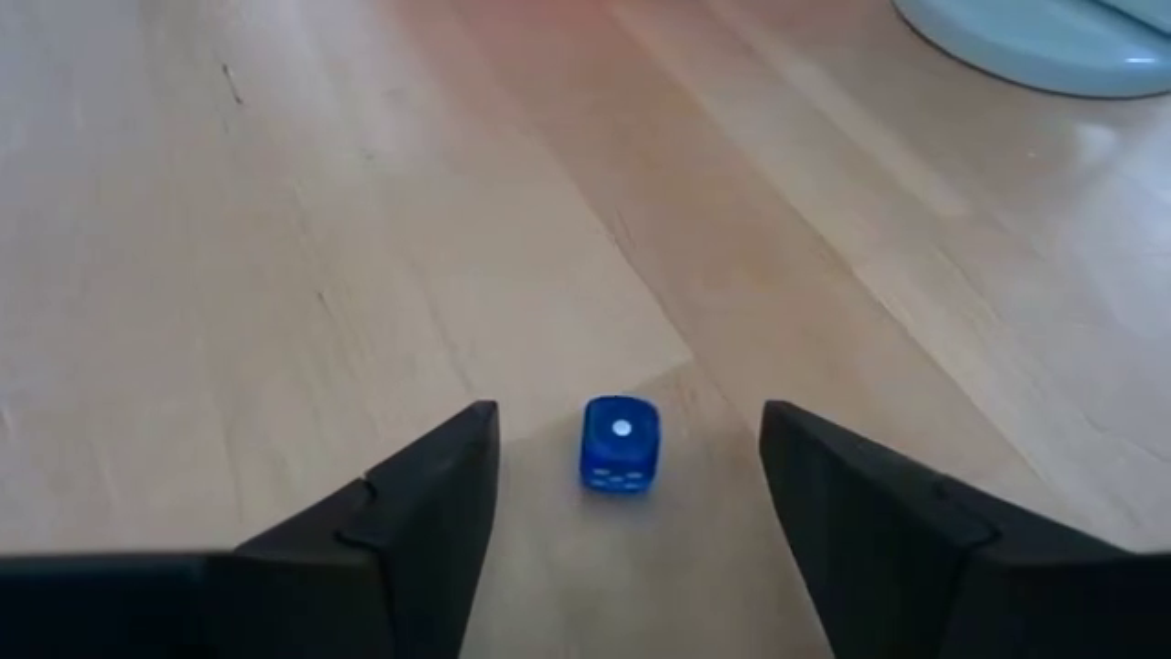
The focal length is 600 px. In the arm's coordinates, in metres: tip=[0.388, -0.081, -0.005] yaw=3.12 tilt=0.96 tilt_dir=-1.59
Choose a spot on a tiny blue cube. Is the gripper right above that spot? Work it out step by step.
Tiny blue cube: at (619, 429)
Spot straight below the gripper: (640, 425)
Offset right in the picture ≈ -0.004 m
Offset up in the picture ≈ -0.002 m
Picture right, in the arm's axes = (cos(yaw), sin(yaw)) = (cos(3.12), sin(3.12)) = (-1.000, 0.022)
Picture up, in the arm's axes = (-sin(yaw), cos(yaw)) = (-0.022, -1.000)
Move = offset right × picture right + offset up × picture up = -0.004 × (-1.000, 0.022) + (-0.002) × (-0.022, -1.000) = (0.004, 0.002) m
Target = tip + move = (0.388, -0.081) + (0.004, 0.002) = (0.392, -0.079) m
Distance to move = √(0.004² + 0.002²) = 0.004 m
Lined up (within 0.02 m)? 0.004 < 0.02, so yes
